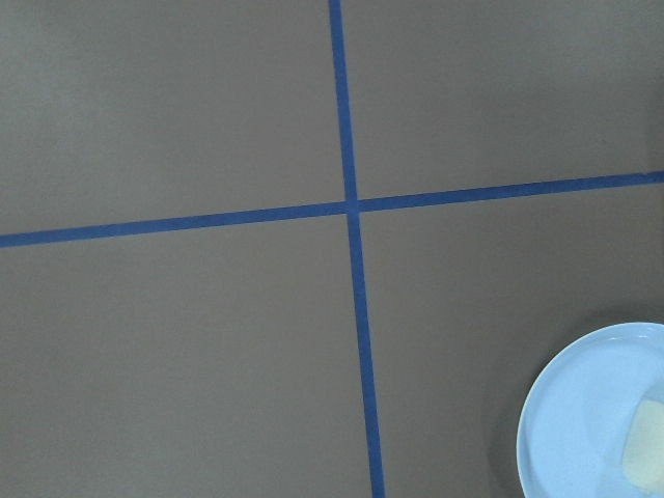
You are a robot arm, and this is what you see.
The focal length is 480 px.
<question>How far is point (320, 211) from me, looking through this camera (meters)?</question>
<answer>Around 0.387 meters</answer>
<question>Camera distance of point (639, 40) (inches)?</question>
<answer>Around 15.4 inches</answer>
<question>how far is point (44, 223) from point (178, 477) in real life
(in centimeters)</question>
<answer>Around 23.0 centimeters</answer>
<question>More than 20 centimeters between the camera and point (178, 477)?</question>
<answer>Yes</answer>
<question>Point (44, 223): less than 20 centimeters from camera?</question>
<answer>No</answer>
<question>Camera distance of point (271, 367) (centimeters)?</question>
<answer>Around 38.0 centimeters</answer>
